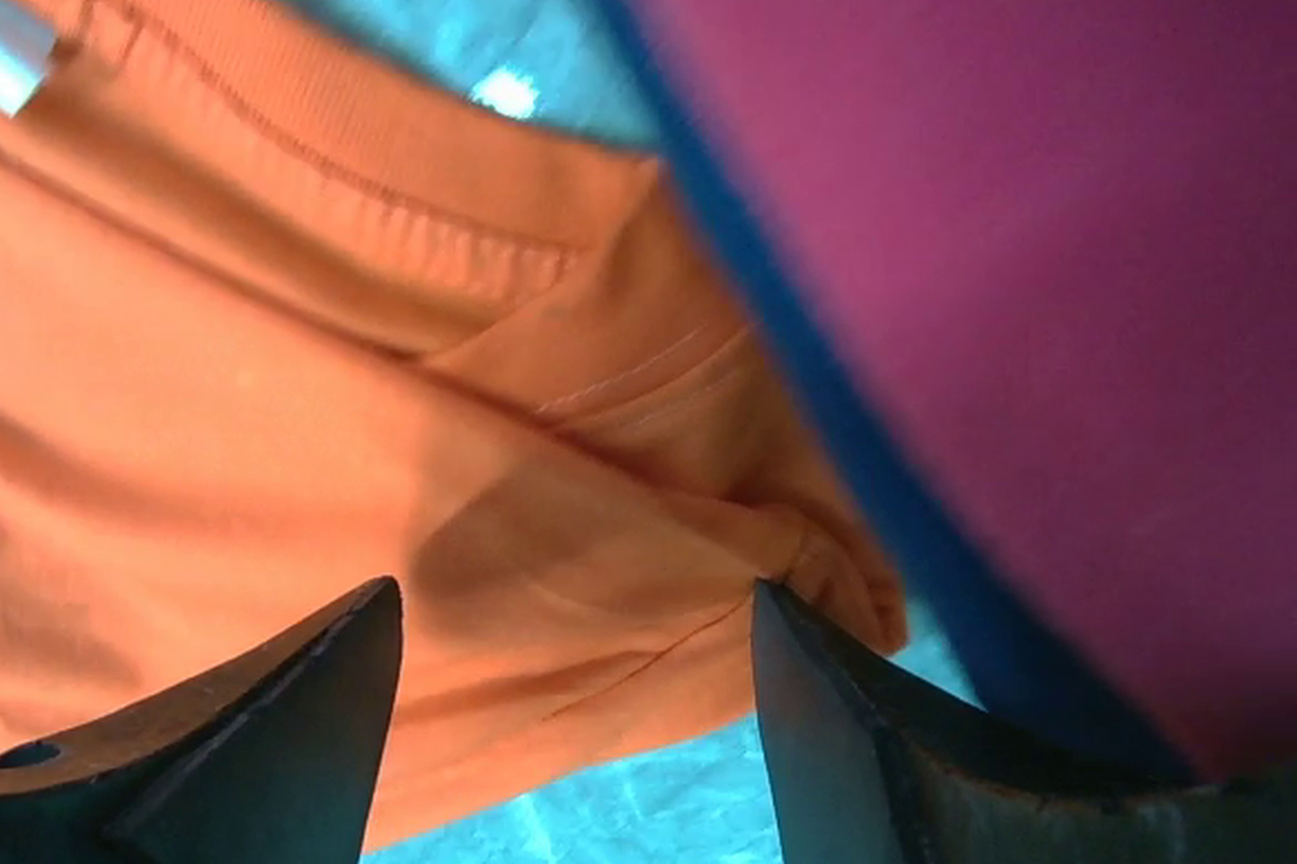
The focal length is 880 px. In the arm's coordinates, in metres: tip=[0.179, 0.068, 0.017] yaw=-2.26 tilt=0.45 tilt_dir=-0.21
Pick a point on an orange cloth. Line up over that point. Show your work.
Orange cloth: pixel (258, 327)
Where the gripper would land: (585, 576)
Gap right in the image ~ -0.058 m
Gap up in the image ~ 0.042 m
Image right, in the arm's axes = (cos(yaw), sin(yaw)) = (cos(-2.26), sin(-2.26)) = (-0.636, -0.772)
Image up, in the arm's axes = (-sin(yaw), cos(yaw)) = (0.772, -0.636)
Move = gap right * image right + gap up * image up = -0.058 * (-0.636, -0.772) + 0.042 * (0.772, -0.636) = (0.069, 0.018) m
New position = tip + move = (0.179, 0.068) + (0.069, 0.018) = (0.248, 0.086) m
Distance to move = sqrt(0.069**2 + 0.018**2) = 0.071 m
Lined up before moving (within 0.02 m)? 0.071 >= 0.02, so no
